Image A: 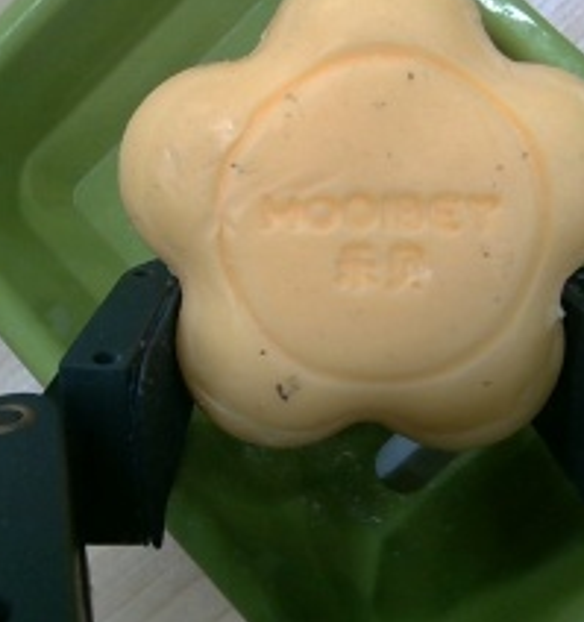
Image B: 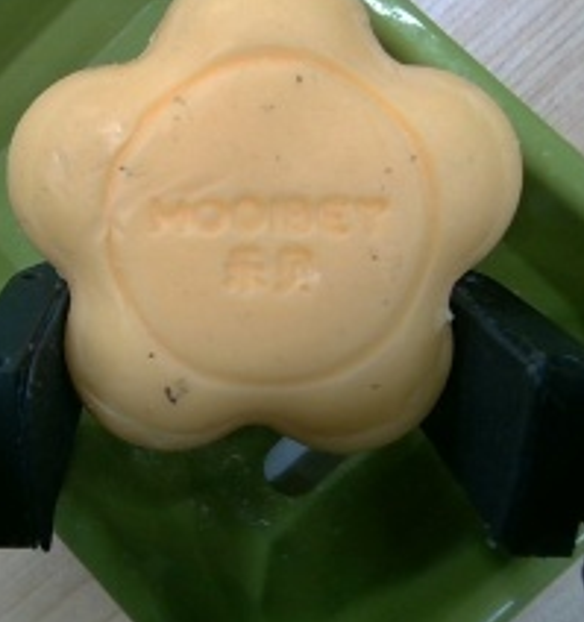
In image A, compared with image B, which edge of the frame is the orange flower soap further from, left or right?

Left

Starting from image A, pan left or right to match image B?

Right

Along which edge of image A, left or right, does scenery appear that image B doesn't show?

Left

